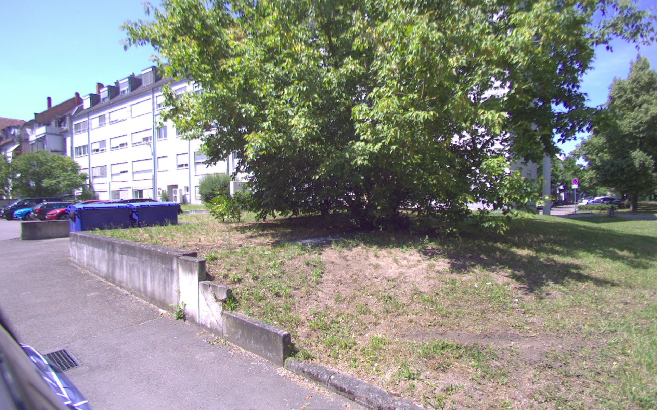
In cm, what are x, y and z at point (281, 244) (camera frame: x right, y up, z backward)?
(-66, -63, -542)

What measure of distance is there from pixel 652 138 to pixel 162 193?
44.6 m

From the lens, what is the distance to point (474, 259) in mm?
4852

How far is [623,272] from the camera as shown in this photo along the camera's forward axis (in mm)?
4329

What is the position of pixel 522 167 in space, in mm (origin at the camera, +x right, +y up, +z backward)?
(3300, 580, -5657)

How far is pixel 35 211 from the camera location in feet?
85.7

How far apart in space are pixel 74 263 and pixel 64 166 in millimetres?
43222

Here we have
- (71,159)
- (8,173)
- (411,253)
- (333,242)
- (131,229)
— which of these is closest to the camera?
(411,253)

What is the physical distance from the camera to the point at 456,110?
411 cm

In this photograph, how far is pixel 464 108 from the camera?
3.95m

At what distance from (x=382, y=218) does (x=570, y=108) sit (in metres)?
4.11

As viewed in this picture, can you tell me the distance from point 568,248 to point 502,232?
1.23m

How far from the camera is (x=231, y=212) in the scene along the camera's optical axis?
26.2 feet

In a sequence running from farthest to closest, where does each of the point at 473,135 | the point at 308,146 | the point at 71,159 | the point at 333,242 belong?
the point at 71,159, the point at 473,135, the point at 308,146, the point at 333,242

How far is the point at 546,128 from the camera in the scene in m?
6.25

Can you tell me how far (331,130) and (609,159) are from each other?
3352 centimetres

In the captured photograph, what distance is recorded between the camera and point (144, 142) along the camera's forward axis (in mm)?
35449

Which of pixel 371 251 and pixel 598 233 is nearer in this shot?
pixel 371 251

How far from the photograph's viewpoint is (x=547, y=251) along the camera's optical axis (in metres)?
5.32

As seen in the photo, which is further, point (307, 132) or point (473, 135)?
point (473, 135)

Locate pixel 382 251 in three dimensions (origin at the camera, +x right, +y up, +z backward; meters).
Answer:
(0.86, -0.68, -4.98)

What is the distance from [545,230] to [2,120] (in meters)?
96.3

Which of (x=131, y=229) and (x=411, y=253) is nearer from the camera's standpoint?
(x=411, y=253)
